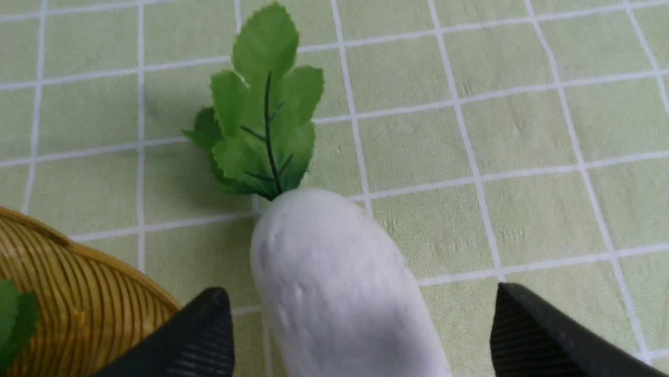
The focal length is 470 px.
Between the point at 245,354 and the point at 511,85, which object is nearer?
the point at 245,354

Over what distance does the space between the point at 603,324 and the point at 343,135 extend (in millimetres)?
132

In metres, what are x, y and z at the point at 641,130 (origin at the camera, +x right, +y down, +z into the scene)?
(0.135, -0.030, 0.216)

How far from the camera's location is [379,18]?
23.6cm

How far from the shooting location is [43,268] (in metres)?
0.16

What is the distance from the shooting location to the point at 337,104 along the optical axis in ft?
0.72

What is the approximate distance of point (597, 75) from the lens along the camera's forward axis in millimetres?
225

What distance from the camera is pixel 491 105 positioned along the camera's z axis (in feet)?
0.72

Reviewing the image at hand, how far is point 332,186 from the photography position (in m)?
0.21

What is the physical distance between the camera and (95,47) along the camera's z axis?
0.23 meters

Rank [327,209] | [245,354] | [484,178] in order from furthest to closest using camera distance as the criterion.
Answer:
[484,178] → [245,354] → [327,209]

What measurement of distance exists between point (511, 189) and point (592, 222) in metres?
0.04

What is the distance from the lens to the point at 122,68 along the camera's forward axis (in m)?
0.23

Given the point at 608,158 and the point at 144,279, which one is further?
the point at 608,158

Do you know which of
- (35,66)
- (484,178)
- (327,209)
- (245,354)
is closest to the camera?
(327,209)

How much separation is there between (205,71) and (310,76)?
0.07 metres

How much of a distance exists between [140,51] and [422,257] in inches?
6.53

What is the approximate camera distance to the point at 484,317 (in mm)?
189

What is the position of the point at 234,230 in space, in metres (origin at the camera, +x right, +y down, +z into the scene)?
(-0.047, 0.014, 0.202)

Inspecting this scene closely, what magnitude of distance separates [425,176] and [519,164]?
0.04 metres

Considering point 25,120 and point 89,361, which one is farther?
point 25,120

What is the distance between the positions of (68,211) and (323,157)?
112 millimetres

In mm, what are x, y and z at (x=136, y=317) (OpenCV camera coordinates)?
(-71, 41, 162)
